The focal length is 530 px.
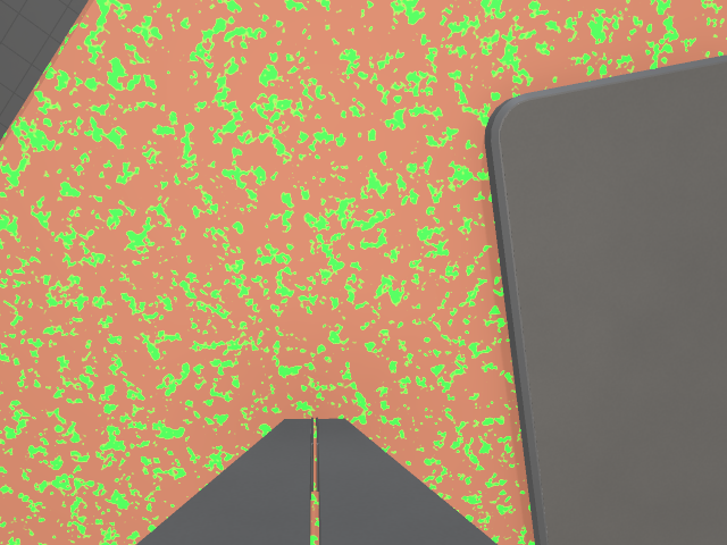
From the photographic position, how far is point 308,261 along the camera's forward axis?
149mm

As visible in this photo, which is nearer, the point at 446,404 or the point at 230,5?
the point at 230,5

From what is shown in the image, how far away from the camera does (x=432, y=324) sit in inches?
6.19

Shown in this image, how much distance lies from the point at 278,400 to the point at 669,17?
152mm

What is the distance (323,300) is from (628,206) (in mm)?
88

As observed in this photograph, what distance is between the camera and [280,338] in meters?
0.153

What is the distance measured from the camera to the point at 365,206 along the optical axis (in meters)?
0.148

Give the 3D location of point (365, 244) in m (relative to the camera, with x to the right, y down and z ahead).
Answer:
(0.000, -0.008, 0.150)

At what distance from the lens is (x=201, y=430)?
156 mm

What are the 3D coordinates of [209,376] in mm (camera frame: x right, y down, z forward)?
(-45, 31, 153)

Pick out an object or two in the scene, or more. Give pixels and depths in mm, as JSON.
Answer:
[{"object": "phone", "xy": [640, 303], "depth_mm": 154}]

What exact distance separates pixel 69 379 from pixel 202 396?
3.8cm

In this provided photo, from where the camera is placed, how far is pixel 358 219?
149 millimetres

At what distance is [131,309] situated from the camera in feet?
0.479

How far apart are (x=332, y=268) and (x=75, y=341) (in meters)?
0.076

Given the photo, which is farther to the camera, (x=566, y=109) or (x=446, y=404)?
(x=446, y=404)

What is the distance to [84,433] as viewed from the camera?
5.97 inches
